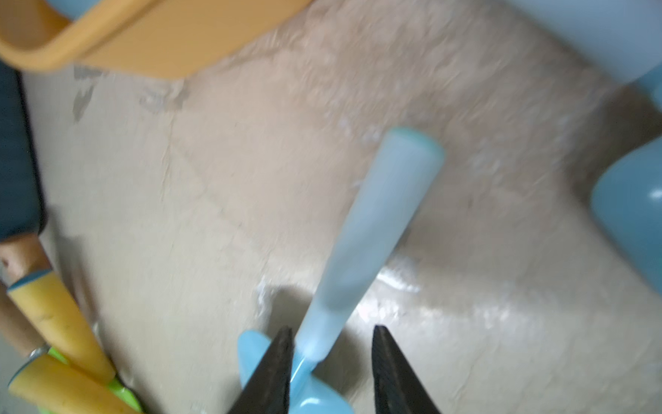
> Give the depth of the point at 139,45 relative to the camera. Roughly is fine. Reply in plain English.
The distance between the camera and the point at 139,45 comes out to 100 mm.
> Of the point at 287,34 and the point at 139,32, which lies nearer to the camera? Reply in plain English.
Of the point at 139,32 and the point at 287,34, the one nearer the lens is the point at 139,32.
> Of the two, the point at 92,215 and the point at 562,297, which is closest to the camera? Reply in plain English.
In the depth comparison of the point at 92,215 and the point at 562,297, the closer one is the point at 562,297.
> Guess how far the point at 533,293 is from the lens. Roughly is fine. Reply in plain English.
The estimated depth of the point at 533,293 from the camera is 110 mm.
> How far are the point at 287,34 and the point at 507,13 from each other? Roughly is fine. Reply in plain English.
The distance separating the point at 287,34 and the point at 507,13 is roughly 98 mm.
> Say the depth of the point at 507,13. Roughly is fine. Reply in plain English.
The distance from the camera to the point at 507,13 is 97 mm.
